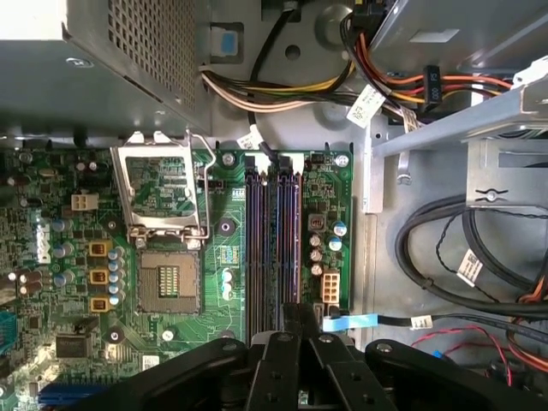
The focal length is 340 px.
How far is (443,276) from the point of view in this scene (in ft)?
0.767

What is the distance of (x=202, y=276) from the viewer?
22.3 cm

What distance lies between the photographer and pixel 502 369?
0.211m

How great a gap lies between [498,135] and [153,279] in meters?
0.217

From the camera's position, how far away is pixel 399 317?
239 millimetres

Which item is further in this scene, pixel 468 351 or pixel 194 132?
pixel 468 351

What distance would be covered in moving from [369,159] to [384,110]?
32mm

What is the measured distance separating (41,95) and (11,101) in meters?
0.020

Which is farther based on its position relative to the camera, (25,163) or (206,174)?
(25,163)

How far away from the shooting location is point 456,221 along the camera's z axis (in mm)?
232

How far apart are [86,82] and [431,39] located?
0.149 meters

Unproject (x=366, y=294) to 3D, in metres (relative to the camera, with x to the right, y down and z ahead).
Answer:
(0.065, 0.060, 0.237)

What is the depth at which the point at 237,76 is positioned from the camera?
0.223 m

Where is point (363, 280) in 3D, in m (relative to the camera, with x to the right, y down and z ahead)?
(0.062, 0.049, 0.234)

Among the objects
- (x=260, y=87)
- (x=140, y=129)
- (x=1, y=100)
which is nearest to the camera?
(x=1, y=100)

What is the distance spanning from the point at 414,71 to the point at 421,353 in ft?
0.535

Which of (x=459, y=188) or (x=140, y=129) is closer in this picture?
(x=140, y=129)

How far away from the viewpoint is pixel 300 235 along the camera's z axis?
0.629 feet

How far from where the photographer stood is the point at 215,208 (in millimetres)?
219

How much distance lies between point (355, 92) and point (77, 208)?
192mm

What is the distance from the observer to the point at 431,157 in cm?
22.8

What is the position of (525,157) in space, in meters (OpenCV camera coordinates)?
(0.129, -0.027, 0.172)

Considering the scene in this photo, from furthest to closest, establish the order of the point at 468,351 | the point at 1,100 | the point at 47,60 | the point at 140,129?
1. the point at 468,351
2. the point at 140,129
3. the point at 1,100
4. the point at 47,60
